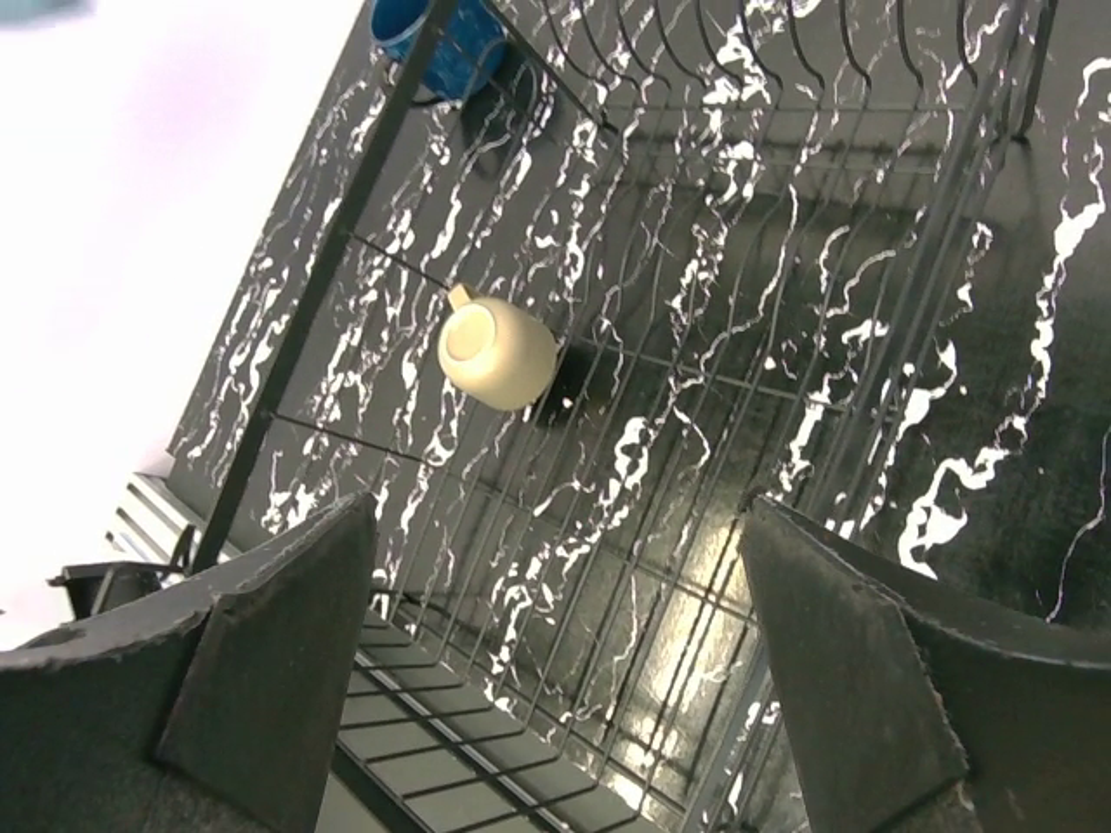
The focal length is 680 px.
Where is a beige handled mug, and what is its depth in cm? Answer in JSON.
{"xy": [495, 351], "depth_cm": 40.3}
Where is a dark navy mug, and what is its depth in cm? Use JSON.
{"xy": [394, 26], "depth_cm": 57.0}
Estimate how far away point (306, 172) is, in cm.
72.0
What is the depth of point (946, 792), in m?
0.072
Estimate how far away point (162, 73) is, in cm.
65.9
